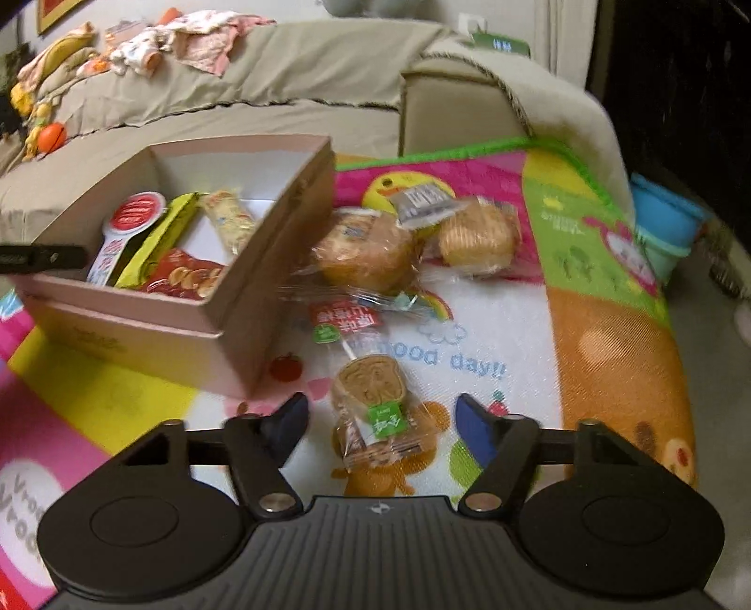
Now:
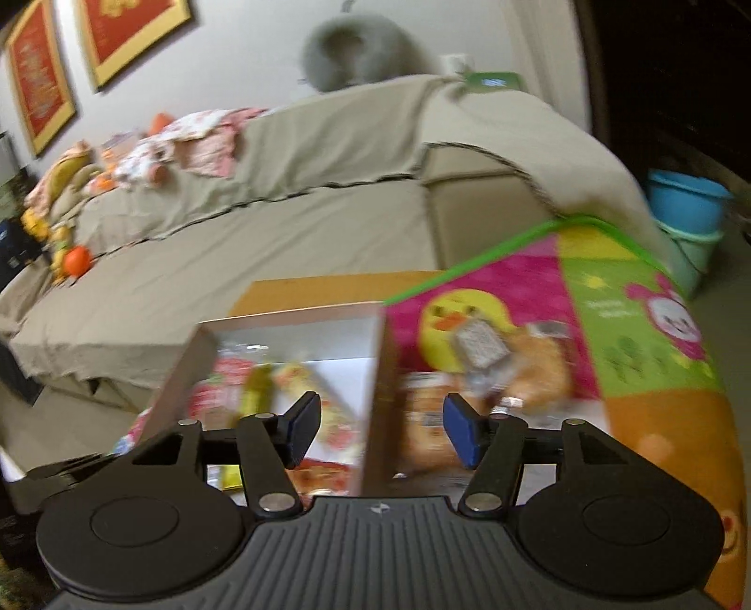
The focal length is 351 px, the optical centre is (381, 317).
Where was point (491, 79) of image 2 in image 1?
[500, 40]
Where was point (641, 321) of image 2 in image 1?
[596, 243]
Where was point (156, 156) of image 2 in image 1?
[156, 44]
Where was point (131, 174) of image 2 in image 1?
[126, 57]
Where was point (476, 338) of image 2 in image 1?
[418, 192]
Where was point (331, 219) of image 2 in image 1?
[306, 124]
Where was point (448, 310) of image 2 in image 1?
[397, 184]
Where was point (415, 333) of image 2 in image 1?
[361, 194]
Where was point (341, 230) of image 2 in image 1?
[312, 133]
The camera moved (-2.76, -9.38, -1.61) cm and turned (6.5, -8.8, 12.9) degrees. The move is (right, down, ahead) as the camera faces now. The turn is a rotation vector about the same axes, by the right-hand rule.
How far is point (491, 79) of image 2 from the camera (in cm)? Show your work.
In image 1: (500, 40)
Lens distortion: too large to triangulate
Depth by eye ≈ 72.9 cm
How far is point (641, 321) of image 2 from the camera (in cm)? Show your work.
In image 1: (596, 243)
Lens distortion: too large to triangulate
Depth by eye ≈ 27.9 cm
